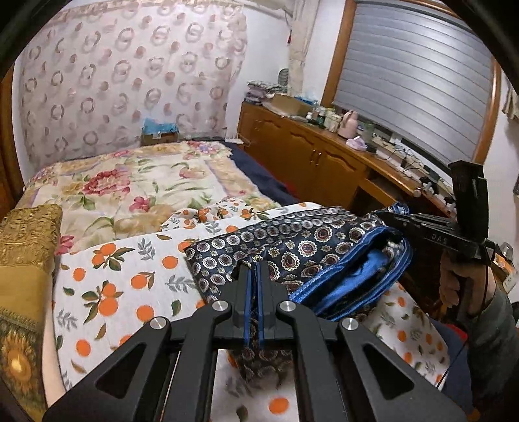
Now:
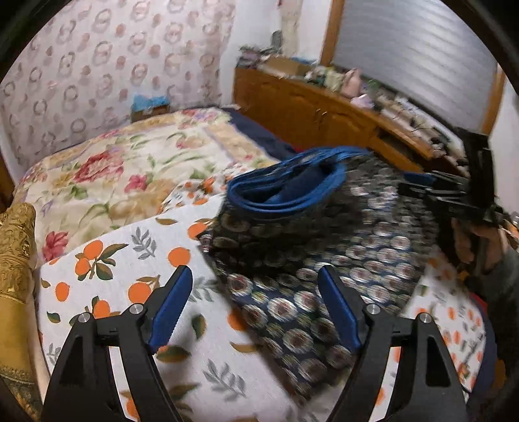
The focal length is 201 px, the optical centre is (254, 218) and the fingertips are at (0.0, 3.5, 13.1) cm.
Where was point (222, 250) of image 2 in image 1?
[199, 261]
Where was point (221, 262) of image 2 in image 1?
[197, 268]
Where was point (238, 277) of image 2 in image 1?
[206, 276]
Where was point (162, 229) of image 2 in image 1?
[160, 242]
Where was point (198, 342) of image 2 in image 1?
[173, 317]
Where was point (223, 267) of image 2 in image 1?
[198, 272]
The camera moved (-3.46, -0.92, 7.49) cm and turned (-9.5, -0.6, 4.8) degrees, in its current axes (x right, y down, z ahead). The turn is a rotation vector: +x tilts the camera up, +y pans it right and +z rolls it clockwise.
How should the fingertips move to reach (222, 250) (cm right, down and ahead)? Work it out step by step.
Same point in image 1: (199, 261)
Lens distortion: too large to triangulate
Estimated depth ~ 14.9 cm
Right of the camera = (x - centre x) * depth / focal length = (222 - 254) * 14.9 / 201 = -2.4 cm
Down from the camera = (y - centre y) * depth / focal length = (250 - 218) * 14.9 / 201 = 2.4 cm
Offset = (right, down, depth) - fingertips = (-2.4, 2.4, 14.9) - (0.0, 3.5, 13.1) = (-2.4, -1.1, 1.8) cm
Is that point where the fingertips would close? no
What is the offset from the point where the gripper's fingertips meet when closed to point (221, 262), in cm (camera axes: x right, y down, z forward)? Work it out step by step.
Same point in image 1: (197, 268)
Lens distortion: too large to triangulate
Estimated depth ~ 14.8 cm
Right of the camera = (x - centre x) * depth / focal length = (221 - 254) * 14.8 / 201 = -2.4 cm
Down from the camera = (y - centre y) * depth / focal length = (262 - 218) * 14.8 / 201 = 3.2 cm
Offset = (right, down, depth) - fingertips = (-2.4, 3.2, 14.8) - (0.0, 3.5, 13.1) = (-2.4, -0.3, 1.7) cm
Is that point where the fingertips would close? no
